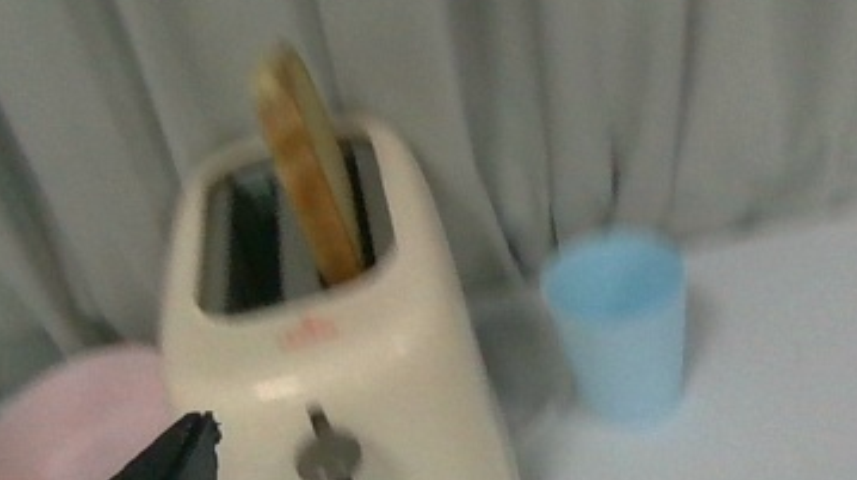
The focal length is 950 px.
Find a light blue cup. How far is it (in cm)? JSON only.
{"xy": [612, 287], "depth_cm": 52.8}
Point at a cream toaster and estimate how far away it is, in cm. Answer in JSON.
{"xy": [368, 478], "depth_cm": 37.7}
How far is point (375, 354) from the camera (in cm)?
36.5
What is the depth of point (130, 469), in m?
0.091
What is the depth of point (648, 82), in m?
0.532
